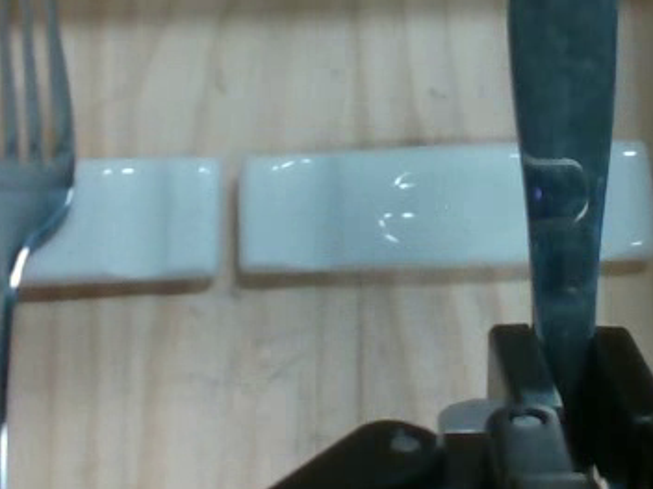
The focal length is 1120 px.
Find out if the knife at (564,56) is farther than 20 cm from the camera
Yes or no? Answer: No
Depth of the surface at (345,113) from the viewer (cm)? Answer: About 33 cm
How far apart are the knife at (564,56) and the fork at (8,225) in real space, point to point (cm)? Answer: About 19 cm
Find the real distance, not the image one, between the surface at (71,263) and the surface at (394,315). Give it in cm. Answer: About 9 cm
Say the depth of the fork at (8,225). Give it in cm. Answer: About 31 cm
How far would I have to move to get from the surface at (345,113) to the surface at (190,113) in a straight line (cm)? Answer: About 5 cm
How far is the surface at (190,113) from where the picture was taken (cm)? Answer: About 33 cm
